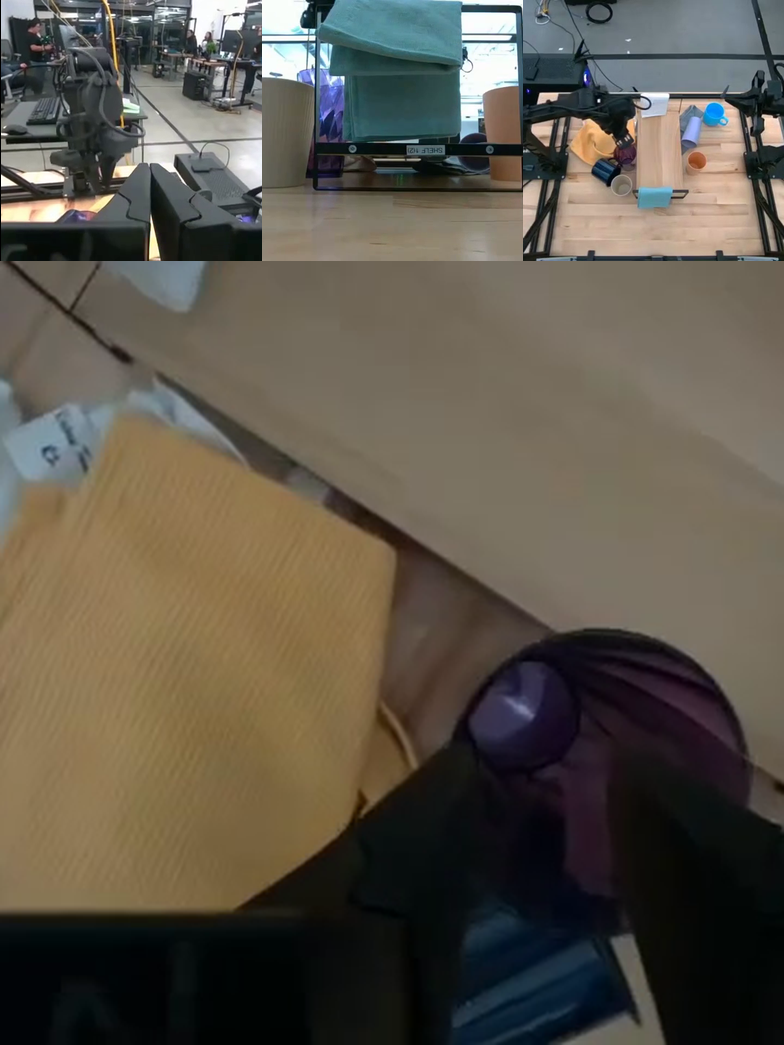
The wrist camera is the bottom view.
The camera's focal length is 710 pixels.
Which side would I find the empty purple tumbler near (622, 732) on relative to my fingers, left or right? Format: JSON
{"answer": "right"}
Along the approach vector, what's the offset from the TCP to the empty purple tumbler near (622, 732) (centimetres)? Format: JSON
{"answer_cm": 8.3}
